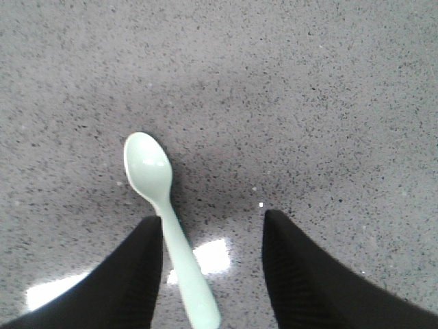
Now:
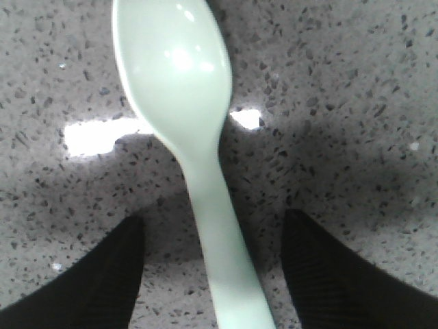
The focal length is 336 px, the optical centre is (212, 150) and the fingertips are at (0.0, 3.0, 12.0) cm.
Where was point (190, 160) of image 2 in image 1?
[157, 203]
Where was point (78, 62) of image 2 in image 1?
[107, 172]
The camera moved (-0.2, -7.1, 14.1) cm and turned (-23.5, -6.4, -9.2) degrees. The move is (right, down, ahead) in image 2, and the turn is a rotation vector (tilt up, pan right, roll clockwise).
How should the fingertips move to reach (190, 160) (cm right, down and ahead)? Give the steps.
Match in image 1: (157, 203)
Lens distortion: small
With the camera's turn undone = (157, 203) rotated by (23.5, 6.4, 9.2) degrees = (198, 57)
Parallax in y = 57 - 160 = -103 px
Pixels from centre = 57 - 150 = -93 px
Depth = (focal length · move down - pixels from centre · move ahead) / parallax = (336 · (-7.1) - (-93) · 14.1) / (-103) = (-2385.6 - (-1311.3)) / (-103) = -1074.3 / (-103) = 10.4 cm
Right of the camera = (x - centre x) · depth / focal length = (190 - 212) · 10.4 / 336 = -0.7 cm
Down from the camera = (y - centre y) · depth / focal length = (160 - 150) · 10.4 / 336 = 0.3 cm
From the fingertips = (right, down, depth) - fingertips = (-0.7, 0.3, 10.4) - (0.0, 3.0, 12.0) = (-0.7, -2.7, -1.6) cm
Would the fingertips close on that exact spot? no
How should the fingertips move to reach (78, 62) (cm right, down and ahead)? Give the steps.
Match in image 1: (107, 172)
Lens distortion: small
With the camera's turn undone = (107, 172) rotated by (23.5, 6.4, 9.2) degrees = (151, 16)
Parallax in x = 151 - 78 = 73 px
Pixels from centre = 151 - 212 = -61 px
Depth = (focal length · move right - pixels from centre · move ahead) / parallax = (336 · (-0.2) - (-61) · 14.1) / 73 = (-67.2 - (-860.1)) / 73 = 792.9 / 73 = 10.9 cm
Right of the camera = (x - centre x) · depth / focal length = (78 - 212) · 10.9 / 336 = -4.3 cm
Down from the camera = (y - centre y) · depth / focal length = (62 - 150) · 10.9 / 336 = -2.9 cm
From the fingertips = (right, down, depth) - fingertips = (-4.3, -2.9, 10.9) - (0.0, 3.0, 12.0) = (-4.3, -5.9, -1.1) cm
Would the fingertips close on that exact spot? no
